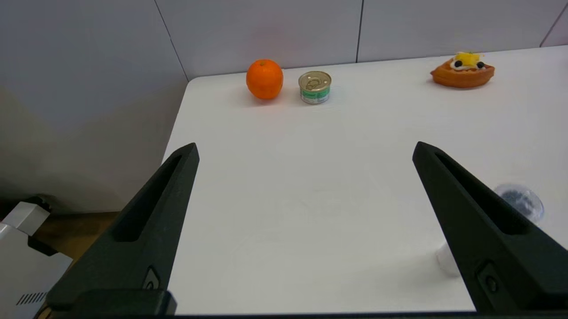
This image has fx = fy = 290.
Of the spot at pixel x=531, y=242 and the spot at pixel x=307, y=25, the spot at pixel x=531, y=242 is higher.
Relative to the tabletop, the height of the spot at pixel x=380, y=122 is 0 mm.
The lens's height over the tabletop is 376 mm.
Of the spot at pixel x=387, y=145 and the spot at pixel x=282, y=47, the spot at pixel x=387, y=145 is lower.
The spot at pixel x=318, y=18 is 107 mm above the tabletop.
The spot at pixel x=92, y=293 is 317 mm above the tabletop.
